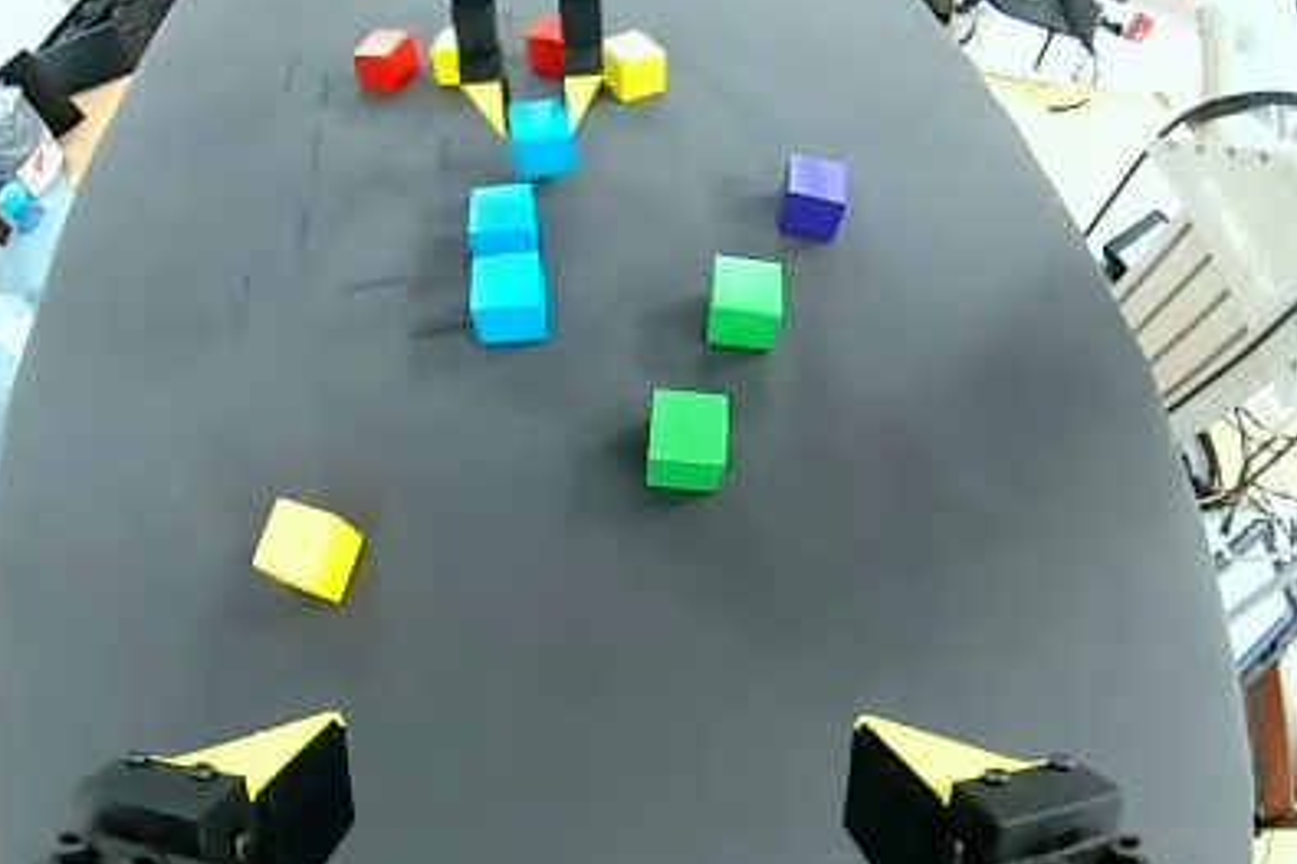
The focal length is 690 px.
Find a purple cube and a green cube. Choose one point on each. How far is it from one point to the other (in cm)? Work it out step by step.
Purple cube: pixel (815, 188), depth ≈ 30.8 cm
Green cube: pixel (684, 458), depth ≈ 26.0 cm
Difference in the image plane ≈ 15.4 cm
Depth difference = 30.8 - 26.0 = 4.8 cm
Distance = √(difference in the image plane² + depth difference²) = √(15.4² + 4.8²) = 16.1 cm
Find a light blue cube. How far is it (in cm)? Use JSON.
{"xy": [504, 211], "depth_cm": 30.7}
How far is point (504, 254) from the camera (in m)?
0.30
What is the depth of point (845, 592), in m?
0.27
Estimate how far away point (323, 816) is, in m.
0.09
